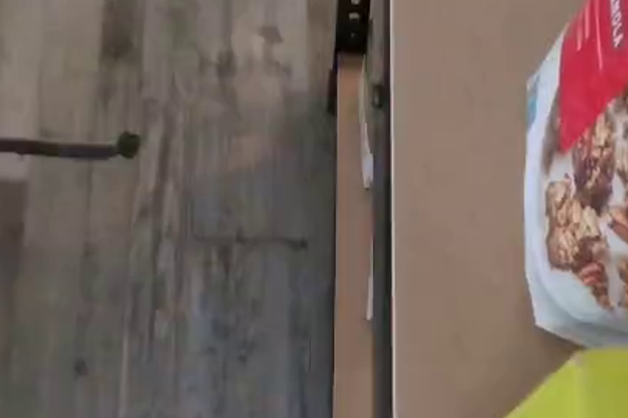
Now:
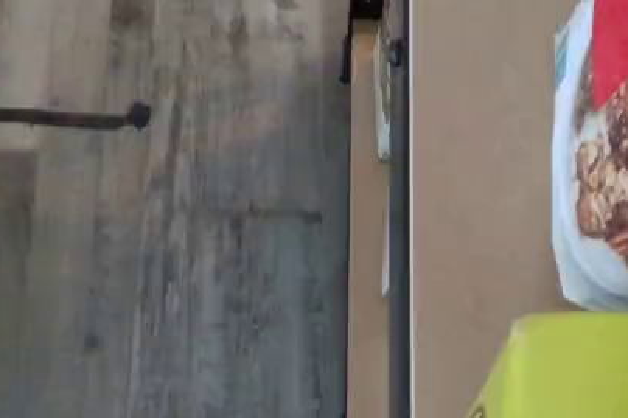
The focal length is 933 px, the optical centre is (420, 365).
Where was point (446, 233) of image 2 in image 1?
[427, 265]
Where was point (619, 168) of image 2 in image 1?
[584, 206]
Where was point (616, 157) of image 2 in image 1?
[581, 196]
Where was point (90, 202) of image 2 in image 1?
[80, 230]
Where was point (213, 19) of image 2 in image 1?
[201, 52]
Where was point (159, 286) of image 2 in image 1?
[147, 312]
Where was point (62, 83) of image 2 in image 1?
[53, 114]
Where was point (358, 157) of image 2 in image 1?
[343, 186]
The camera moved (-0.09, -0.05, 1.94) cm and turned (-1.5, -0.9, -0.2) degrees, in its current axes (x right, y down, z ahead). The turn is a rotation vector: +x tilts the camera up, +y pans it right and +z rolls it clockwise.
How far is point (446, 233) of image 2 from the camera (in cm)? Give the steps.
Same point in image 1: (427, 265)
Lens distortion: small
Corrected for the turn = (427, 265) rotated by (1.5, 0.9, 0.2) degrees = (442, 240)
Disparity in y = 240 − 233 = 7 px, too small to triangulate
Depth by eye ≈ 29.7 cm
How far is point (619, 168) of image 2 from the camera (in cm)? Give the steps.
Same point in image 1: (584, 206)
Lens distortion: small
Corrected for the turn = (584, 206) rotated by (1.5, 0.9, 0.2) degrees = (601, 181)
Disparity in x = 601 − 619 = -18 px
Pixels from centre = 601 − 420 = 181 px
Depth = (focal length × move right − pixels from centre × move ahead) / disparity = (933 × (-0.09) − 181 × 1.94) / (-18) = (-83.97 − 351.14) / (-18) = -435.11 / (-18) = 24.2 cm
